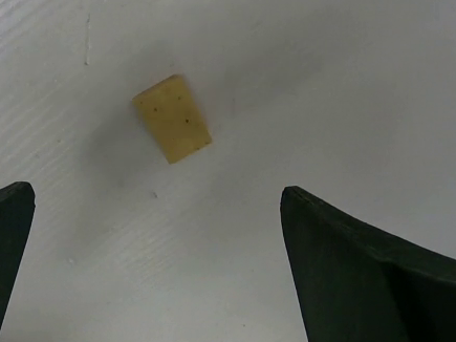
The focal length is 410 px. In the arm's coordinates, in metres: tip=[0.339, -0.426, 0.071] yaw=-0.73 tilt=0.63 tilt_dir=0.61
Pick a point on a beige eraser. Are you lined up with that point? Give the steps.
Beige eraser: pixel (168, 109)
Going straight down, the gripper lands at: (144, 161)
Offset right in the picture ≈ 0.008 m
Offset up in the picture ≈ 0.025 m
Picture right, in the arm's axes = (cos(yaw), sin(yaw)) = (cos(-0.73), sin(-0.73)) = (0.745, -0.667)
Picture up, in the arm's axes = (-sin(yaw), cos(yaw)) = (0.667, 0.745)
Move = offset right · picture right + offset up · picture up = 0.008 · (0.745, -0.667) + 0.025 · (0.667, 0.745) = (0.023, 0.013) m
Target = tip + move = (0.339, -0.426) + (0.023, 0.013) = (0.362, -0.413) m
Distance to move = √(0.023² + 0.013²) = 0.026 m
Lined up (within 0.02 m)? 0.026 ≥ 0.02, so no
